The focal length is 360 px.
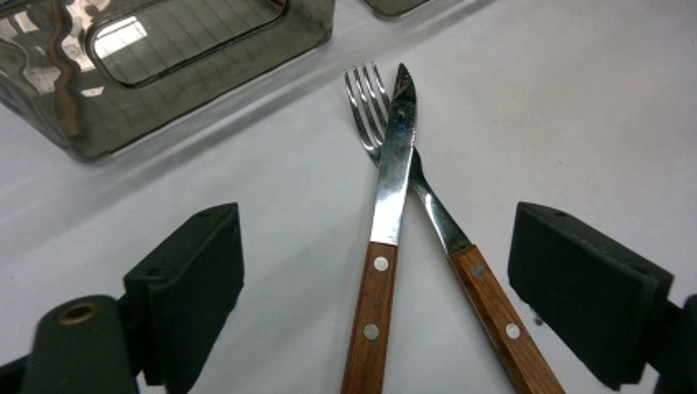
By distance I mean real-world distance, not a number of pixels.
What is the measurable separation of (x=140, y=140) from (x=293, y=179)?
0.251 feet

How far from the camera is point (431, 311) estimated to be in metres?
0.155

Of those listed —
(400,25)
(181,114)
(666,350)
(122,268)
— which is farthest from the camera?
(400,25)

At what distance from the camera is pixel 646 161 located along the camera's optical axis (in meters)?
0.200

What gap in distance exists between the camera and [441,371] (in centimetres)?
14.6

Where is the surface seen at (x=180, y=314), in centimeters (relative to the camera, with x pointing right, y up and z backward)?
(-3.1, -2.2, -6.5)

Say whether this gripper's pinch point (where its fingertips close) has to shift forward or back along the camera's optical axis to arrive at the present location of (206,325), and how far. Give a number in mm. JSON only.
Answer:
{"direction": "back", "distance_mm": 38}

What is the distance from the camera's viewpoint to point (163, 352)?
0.210 feet

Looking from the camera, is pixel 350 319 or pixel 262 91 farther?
pixel 262 91

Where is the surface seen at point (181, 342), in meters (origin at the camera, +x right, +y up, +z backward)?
(-0.031, -0.027, -0.066)

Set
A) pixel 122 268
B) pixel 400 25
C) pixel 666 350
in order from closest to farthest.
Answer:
pixel 666 350 < pixel 122 268 < pixel 400 25

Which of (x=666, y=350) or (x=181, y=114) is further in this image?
(x=181, y=114)

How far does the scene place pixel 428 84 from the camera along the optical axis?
0.678 feet

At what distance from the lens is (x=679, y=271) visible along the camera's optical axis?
0.175m

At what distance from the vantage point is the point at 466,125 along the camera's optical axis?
7.77 inches

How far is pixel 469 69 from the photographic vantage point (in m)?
0.215

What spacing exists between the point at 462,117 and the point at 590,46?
4.59 inches

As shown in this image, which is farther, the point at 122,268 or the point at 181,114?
the point at 181,114

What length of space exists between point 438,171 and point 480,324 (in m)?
0.075

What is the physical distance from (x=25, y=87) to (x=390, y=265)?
5.78 inches

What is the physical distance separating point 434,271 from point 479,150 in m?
0.073

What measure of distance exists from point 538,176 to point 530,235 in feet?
0.385

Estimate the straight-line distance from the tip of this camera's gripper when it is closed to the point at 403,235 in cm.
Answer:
5.8

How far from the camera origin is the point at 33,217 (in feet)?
0.500

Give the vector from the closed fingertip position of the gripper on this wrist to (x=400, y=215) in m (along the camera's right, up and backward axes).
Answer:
(0.014, -0.001, -0.051)

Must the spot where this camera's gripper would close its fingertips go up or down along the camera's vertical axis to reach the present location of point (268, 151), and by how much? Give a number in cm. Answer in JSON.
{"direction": "up", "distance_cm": 3.0}

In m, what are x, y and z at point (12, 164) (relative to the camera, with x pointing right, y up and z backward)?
(-0.153, 0.015, -0.161)
